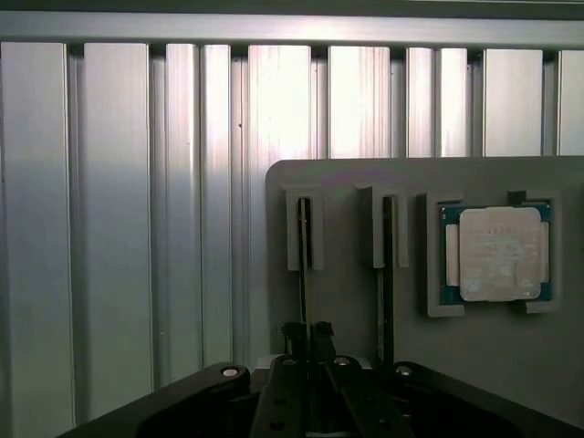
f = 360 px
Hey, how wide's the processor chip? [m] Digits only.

0.039

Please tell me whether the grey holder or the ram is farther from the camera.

grey holder

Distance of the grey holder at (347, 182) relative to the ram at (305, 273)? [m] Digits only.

0.051

